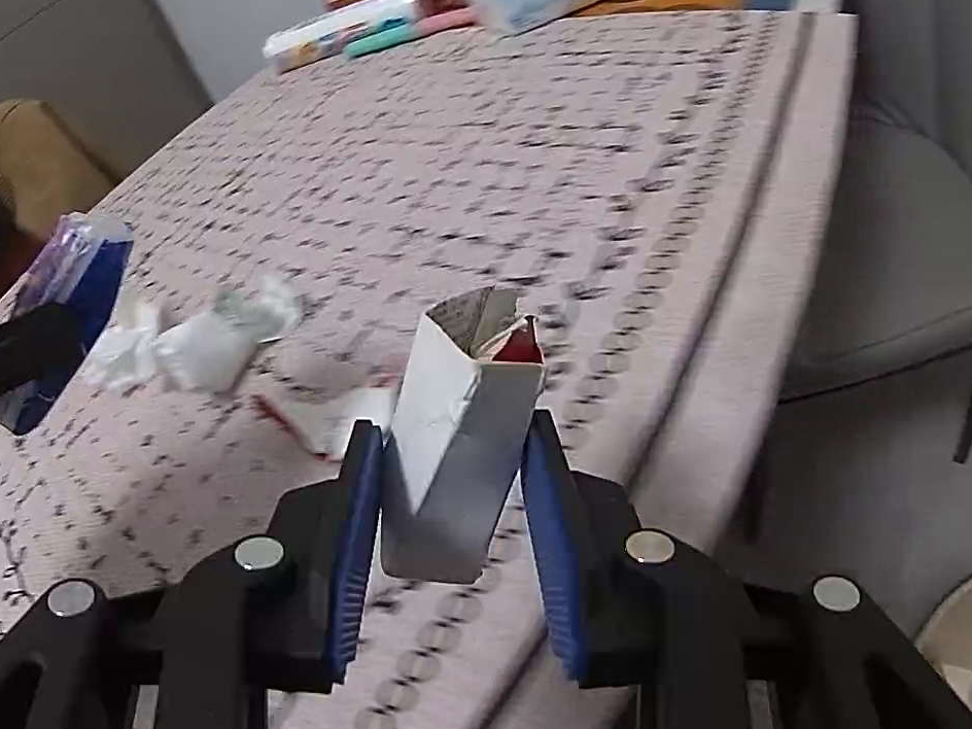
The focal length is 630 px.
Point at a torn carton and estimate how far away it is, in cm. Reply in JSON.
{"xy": [463, 441], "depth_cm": 10.4}
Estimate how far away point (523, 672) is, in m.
0.158
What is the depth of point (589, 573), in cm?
7.4
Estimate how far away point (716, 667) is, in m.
0.053
